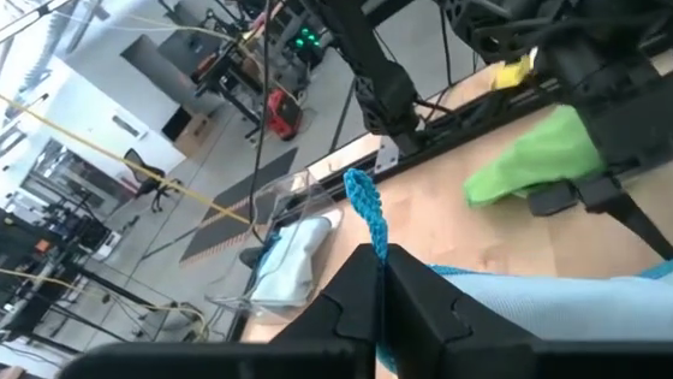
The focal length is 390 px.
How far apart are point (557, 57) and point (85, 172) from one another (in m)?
6.199

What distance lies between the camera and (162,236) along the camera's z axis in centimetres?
463.2

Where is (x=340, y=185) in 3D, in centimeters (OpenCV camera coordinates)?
(0.9, -0.7, 77.2)

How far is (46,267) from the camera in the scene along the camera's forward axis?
98.21 inches

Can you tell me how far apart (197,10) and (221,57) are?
618 millimetres

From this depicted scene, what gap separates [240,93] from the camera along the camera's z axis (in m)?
4.478

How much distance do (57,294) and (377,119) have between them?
2843 mm

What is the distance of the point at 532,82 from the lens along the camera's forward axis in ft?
1.793

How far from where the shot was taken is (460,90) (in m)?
0.688

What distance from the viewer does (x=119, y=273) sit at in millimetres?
4765

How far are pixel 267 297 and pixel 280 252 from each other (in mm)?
87

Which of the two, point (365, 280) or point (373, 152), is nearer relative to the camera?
point (365, 280)

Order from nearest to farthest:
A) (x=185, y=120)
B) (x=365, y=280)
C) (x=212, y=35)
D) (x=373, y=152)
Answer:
(x=365, y=280) < (x=373, y=152) < (x=212, y=35) < (x=185, y=120)

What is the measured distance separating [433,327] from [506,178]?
0.411 meters

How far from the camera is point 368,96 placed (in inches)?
23.36

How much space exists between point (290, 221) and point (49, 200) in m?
5.535

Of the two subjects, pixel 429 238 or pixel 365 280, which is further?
pixel 429 238

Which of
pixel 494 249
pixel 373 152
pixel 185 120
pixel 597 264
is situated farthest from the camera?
pixel 185 120

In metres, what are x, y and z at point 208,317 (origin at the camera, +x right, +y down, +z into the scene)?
(-0.881, 0.879, 2.673)

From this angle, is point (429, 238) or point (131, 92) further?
point (131, 92)

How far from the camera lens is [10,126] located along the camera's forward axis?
488.5cm

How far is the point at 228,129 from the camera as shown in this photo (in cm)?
549.7

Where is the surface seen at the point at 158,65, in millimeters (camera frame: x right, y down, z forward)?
(-2376, -1647, 5225)
